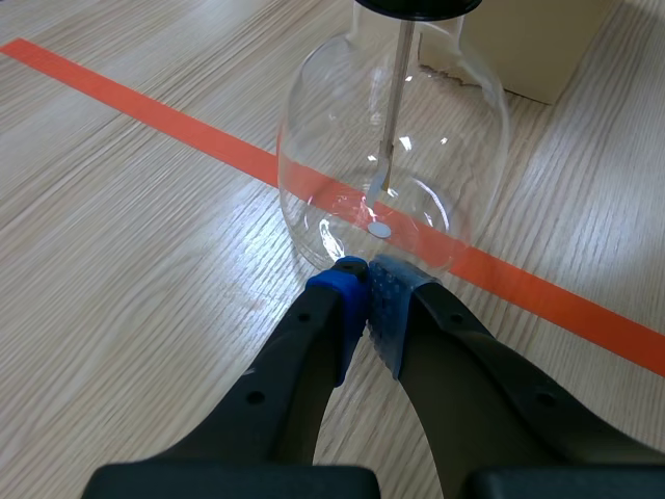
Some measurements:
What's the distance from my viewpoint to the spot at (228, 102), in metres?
0.264 m
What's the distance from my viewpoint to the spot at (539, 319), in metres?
0.185 m
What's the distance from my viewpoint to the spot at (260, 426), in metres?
0.062 m
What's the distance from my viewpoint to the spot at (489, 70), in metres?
0.268 m
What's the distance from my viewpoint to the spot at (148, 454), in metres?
0.157 m
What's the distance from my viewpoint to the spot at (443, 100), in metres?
0.265 m
